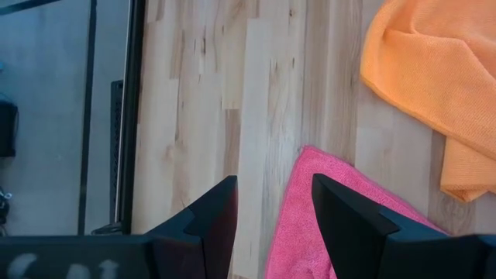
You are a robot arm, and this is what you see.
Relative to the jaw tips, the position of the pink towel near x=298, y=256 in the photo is lower.
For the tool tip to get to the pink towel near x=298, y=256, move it 5.9 centimeters right, 22.4 centimeters down and 18.7 centimeters forward.
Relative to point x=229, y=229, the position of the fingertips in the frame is higher.
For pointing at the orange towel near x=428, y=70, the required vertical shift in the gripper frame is up.
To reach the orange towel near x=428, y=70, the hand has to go right.
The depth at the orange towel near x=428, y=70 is 30.2 centimeters.
